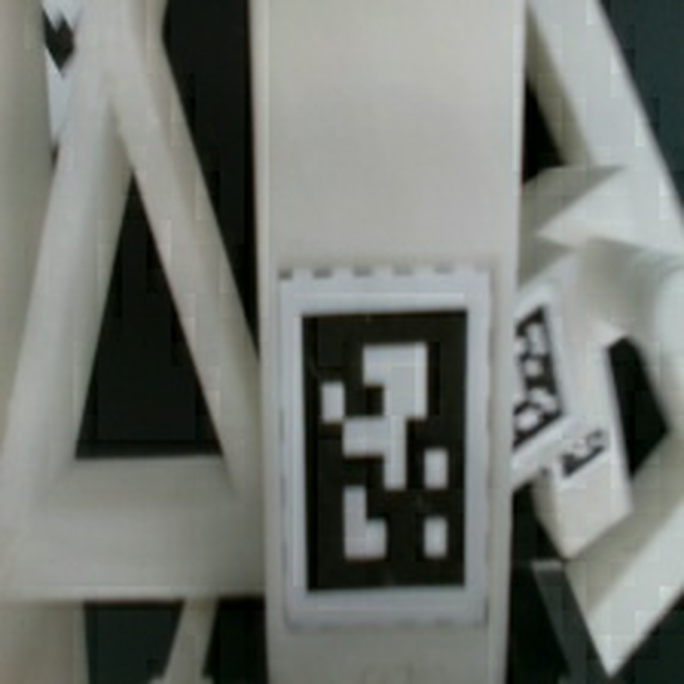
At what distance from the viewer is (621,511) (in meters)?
0.222

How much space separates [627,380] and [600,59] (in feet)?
0.296

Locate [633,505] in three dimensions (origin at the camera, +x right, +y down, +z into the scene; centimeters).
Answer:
(13.3, 4.4, 22.4)

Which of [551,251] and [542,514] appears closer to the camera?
[551,251]

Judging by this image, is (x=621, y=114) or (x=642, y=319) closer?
(x=642, y=319)

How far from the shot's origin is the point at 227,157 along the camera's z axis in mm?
228

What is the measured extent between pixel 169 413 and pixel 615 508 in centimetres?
21.4

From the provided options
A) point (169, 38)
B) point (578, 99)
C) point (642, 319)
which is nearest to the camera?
point (642, 319)

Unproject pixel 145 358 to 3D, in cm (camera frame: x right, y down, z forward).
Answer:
(-10.0, 0.6, 23.9)

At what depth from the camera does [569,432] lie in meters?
0.138

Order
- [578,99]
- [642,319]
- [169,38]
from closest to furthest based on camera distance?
[642,319] → [578,99] → [169,38]

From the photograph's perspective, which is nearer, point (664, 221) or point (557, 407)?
point (557, 407)

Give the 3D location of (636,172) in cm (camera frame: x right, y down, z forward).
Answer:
(12.0, -3.8, 20.0)

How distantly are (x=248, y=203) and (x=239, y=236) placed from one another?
10 mm

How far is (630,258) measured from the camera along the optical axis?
133 mm

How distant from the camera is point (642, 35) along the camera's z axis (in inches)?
8.54

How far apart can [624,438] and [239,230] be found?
19.6cm

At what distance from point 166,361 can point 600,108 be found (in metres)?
0.206

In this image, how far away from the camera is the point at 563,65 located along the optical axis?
197mm

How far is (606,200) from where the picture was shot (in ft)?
0.445

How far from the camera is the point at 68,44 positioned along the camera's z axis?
224 mm

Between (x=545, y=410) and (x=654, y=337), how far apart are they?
0.100 feet

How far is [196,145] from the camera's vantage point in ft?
0.745
